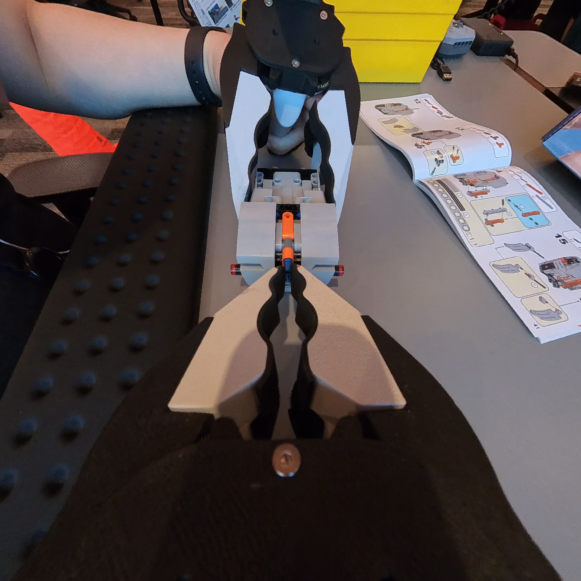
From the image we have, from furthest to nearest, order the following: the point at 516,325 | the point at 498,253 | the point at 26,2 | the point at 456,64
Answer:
the point at 456,64, the point at 26,2, the point at 498,253, the point at 516,325

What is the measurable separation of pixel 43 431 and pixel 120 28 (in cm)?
35.5

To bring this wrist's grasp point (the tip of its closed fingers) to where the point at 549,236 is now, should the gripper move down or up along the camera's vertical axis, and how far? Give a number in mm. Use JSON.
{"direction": "up", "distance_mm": 38}

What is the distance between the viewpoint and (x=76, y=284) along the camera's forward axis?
16.8 cm

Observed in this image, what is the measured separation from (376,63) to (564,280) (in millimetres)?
379

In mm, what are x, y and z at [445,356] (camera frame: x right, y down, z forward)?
(109, 46, 172)

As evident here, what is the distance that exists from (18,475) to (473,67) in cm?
72.8

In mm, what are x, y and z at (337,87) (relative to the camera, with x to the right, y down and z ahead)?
(36, -155, 186)

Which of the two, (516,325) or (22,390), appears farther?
(516,325)

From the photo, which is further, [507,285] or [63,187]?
[63,187]

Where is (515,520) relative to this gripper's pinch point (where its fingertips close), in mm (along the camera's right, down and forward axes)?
(44, 56, -107)

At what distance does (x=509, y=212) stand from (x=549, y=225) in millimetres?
38

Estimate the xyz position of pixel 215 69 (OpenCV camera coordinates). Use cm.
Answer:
(-7.4, -22.0, 24.2)

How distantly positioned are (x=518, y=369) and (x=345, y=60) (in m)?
0.26

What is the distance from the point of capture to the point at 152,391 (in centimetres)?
6.8

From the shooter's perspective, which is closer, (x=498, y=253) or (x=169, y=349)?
(x=169, y=349)

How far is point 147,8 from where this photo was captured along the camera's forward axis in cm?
256.6

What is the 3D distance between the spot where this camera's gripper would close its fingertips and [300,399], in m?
0.08

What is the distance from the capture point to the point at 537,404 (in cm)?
15.8

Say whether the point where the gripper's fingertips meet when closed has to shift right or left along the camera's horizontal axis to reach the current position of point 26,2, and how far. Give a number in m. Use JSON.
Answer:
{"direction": "left", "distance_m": 0.256}

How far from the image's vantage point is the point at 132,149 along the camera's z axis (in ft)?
0.81

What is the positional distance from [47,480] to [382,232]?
273mm

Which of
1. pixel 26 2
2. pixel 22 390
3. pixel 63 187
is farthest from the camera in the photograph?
pixel 63 187

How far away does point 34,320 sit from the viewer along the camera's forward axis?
0.594 ft

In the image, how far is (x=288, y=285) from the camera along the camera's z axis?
0.17 m

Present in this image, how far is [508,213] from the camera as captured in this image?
0.24 m

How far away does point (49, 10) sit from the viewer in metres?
0.24
